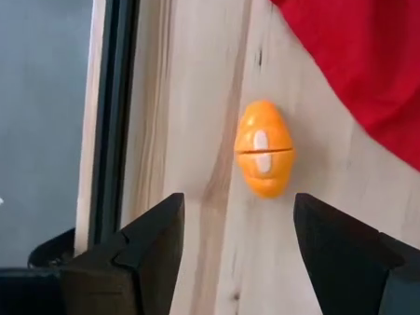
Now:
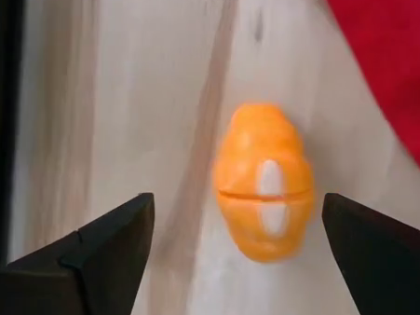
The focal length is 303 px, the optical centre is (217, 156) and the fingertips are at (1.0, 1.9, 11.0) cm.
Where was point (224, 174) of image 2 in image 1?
[238, 141]
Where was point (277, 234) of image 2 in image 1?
[268, 172]
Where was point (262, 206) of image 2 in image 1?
[257, 156]
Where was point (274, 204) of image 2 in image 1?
[264, 154]
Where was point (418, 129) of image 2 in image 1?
[366, 111]
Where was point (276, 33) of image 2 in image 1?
[270, 60]
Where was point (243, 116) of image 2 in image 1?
[250, 108]
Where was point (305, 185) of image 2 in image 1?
[284, 145]
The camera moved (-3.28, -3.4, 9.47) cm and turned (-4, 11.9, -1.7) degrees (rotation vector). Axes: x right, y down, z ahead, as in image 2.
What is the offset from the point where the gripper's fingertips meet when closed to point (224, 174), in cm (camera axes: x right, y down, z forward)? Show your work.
In image 1: (238, 141)
Lens distortion: small
Without the rotation = (238, 141) rotated by (4, -11.9, 1.7) degrees = (175, 119)
Parallax in y = 119 - 174 = -55 px
Pixels from centre = 119 - 156 = -37 px
Depth = (focal length * move down - pixels from centre * move ahead) / parallax = (303 * (-3.4) - (-37) * 9.47) / (-55) = (-1030.2 - (-350.39)) / (-55) = -679.81 / (-55) = 12.4 cm
Right of the camera = (x - centre x) * depth / focal length = (224 - 217) * 12.4 / 303 = 0.3 cm
Down from the camera = (y - centre y) * depth / focal length = (174 - 156) * 12.4 / 303 = 0.7 cm
Offset = (right, down, depth) - fingertips = (0.3, 0.7, 12.4) - (1.0, 1.9, 11.0) = (-0.7, -1.2, 1.4) cm
Would closing now pinch that exact spot? no
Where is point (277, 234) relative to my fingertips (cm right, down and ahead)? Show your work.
In image 1: (268, 172)
Lens distortion: small
Without the rotation = (268, 172) rotated by (4, -11.9, 1.7) degrees = (204, 151)
Parallax in y = 151 - 234 = -83 px
Pixels from centre = 151 - 156 = -5 px
Depth = (focal length * move down - pixels from centre * move ahead) / parallax = (303 * (-3.4) - (-5) * 9.47) / (-83) = (-1030.2 - (-47.35)) / (-83) = -982.85 / (-83) = 11.8 cm
Right of the camera = (x - centre x) * depth / focal length = (277 - 217) * 11.8 / 303 = 2.3 cm
Down from the camera = (y - centre y) * depth / focal length = (234 - 156) * 11.8 / 303 = 3.0 cm
Offset = (right, down, depth) - fingertips = (2.3, 3.0, 11.8) - (1.0, 1.9, 11.0) = (1.3, 1.1, 0.8) cm
Would closing now pinch that exact spot? maybe
